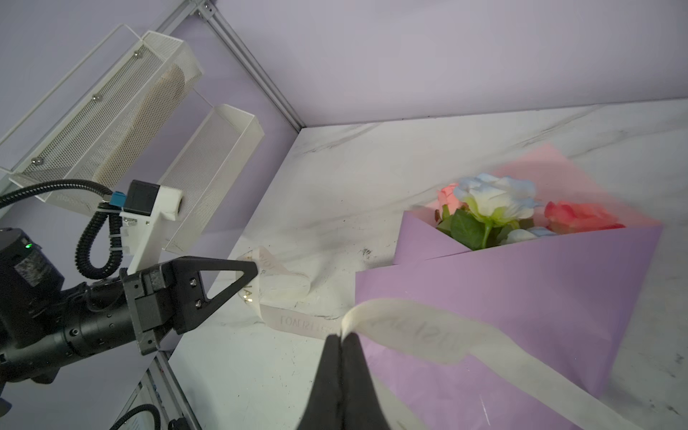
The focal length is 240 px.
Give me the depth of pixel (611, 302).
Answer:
Approx. 0.227 m
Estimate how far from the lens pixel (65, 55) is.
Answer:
Approx. 0.432 m
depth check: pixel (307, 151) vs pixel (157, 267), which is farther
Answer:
Pixel (307, 151)
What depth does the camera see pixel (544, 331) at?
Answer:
Approx. 0.249 m
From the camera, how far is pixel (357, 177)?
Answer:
Approx. 0.555 m
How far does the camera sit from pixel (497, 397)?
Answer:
Approx. 0.250 m
